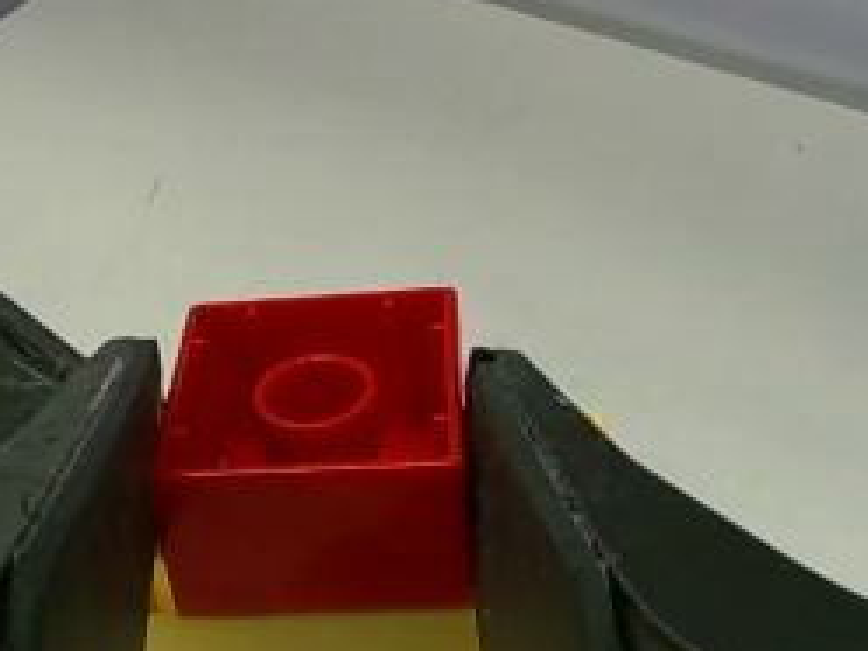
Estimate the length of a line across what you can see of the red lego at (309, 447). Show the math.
Physical size ≈ 3.5 cm
Edge pixels: (300, 300), (319, 611)
Size in pixels = √((319 - 300)² + (611 - 300)²) = 312 px
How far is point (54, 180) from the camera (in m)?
0.664
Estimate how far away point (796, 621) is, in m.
0.074
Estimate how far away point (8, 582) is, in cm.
8.5
